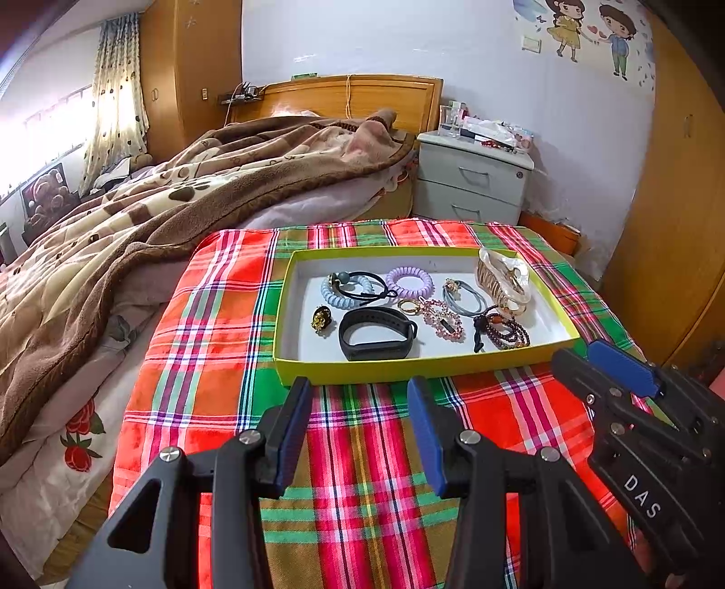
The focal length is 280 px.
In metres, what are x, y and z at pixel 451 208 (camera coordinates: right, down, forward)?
(0.327, -0.362, 0.893)

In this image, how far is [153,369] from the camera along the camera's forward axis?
0.206 meters

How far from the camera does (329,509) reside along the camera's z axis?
0.468 feet

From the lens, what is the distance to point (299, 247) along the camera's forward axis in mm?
350

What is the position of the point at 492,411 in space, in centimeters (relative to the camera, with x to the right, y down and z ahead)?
(10.6, 7.9, 19.1)

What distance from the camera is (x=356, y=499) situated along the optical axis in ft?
0.489

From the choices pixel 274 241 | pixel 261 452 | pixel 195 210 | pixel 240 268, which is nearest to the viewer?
pixel 261 452

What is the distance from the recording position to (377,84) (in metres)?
1.021

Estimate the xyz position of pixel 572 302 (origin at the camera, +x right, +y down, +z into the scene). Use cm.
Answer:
(27.9, -1.1, 28.5)

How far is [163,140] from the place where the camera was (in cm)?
140.4

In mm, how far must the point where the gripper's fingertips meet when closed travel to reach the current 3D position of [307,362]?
67

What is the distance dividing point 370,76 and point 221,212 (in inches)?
45.44

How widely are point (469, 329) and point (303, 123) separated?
1.304 meters

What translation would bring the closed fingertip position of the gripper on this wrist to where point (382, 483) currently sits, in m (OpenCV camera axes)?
(0.016, 0.078, 0.026)

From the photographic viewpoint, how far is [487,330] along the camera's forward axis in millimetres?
242

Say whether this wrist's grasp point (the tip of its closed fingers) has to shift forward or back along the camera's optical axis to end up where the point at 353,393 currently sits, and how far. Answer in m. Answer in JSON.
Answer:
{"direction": "forward", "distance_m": 0.077}

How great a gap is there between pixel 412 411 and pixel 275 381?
0.447ft

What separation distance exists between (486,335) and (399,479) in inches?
6.23

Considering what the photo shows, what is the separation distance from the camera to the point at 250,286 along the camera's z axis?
298 mm

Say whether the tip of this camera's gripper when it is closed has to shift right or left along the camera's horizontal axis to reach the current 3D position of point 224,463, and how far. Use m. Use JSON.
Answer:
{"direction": "left", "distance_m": 0.036}

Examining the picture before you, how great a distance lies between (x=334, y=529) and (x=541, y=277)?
378mm

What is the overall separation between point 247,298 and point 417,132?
1189 mm

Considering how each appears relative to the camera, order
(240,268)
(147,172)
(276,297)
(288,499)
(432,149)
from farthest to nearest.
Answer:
1. (147,172)
2. (432,149)
3. (240,268)
4. (276,297)
5. (288,499)

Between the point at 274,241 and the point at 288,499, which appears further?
the point at 274,241

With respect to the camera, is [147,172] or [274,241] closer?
[274,241]

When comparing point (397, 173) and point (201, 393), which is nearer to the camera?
point (201, 393)

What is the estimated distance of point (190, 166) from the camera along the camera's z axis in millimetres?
800
